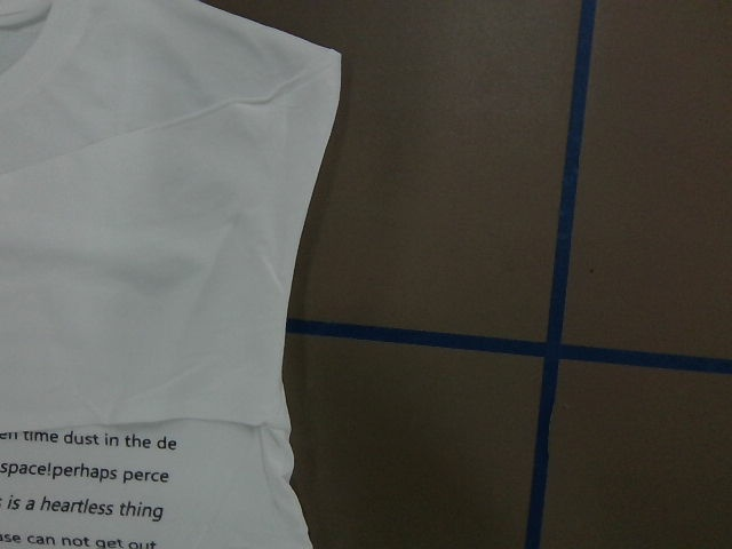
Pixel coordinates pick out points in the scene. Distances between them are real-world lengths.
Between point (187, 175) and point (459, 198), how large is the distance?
0.616 feet

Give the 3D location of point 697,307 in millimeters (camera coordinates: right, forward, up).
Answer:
(227, 363, -24)

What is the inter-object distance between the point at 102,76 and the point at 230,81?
0.089m

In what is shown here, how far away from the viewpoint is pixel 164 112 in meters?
0.365

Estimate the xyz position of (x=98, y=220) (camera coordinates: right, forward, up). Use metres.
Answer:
(-0.184, 0.363, 0.036)

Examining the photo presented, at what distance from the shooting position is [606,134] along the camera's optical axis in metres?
0.364

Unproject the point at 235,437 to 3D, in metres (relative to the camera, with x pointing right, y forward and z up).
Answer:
(-0.090, 0.359, -0.112)

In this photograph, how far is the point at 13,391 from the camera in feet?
1.188

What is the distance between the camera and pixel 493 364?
364mm

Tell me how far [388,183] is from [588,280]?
6.03 inches

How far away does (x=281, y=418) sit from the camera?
0.357 meters

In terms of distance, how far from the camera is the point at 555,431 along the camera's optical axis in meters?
0.364

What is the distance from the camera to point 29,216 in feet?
1.191

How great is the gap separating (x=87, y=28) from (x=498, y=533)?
45.0 cm

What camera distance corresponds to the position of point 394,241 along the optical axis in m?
0.365

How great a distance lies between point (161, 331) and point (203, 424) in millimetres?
70

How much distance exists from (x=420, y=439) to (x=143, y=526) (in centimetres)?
19.7

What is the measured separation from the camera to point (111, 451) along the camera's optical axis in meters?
0.361
